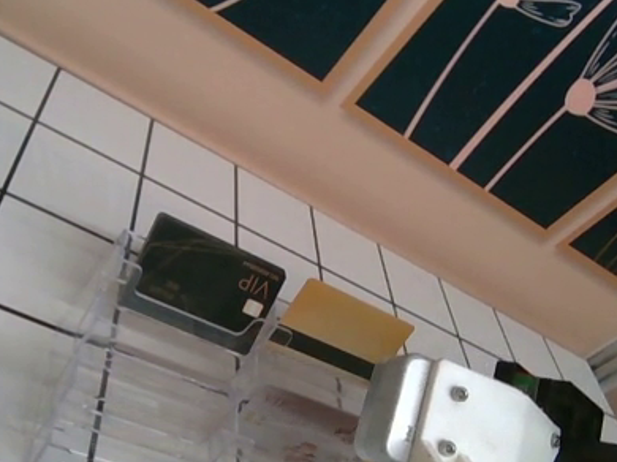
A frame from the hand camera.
Please determine whether pixel (x=189, y=427) is closer to the camera than pixel (x=423, y=255). Reply YES or NO.
=> YES
Need depth of pixel (x=173, y=62) from the camera. Tell me briefly.
=> Roughly 618 mm from the viewpoint.
Give me the range from the camera to pixel (x=26, y=302). Answer in a sentence.
=> The depth is 369 mm.
Pixel (x=507, y=301) is how far from pixel (x=200, y=170)? Tell me briefly.
=> Looks like 475 mm.
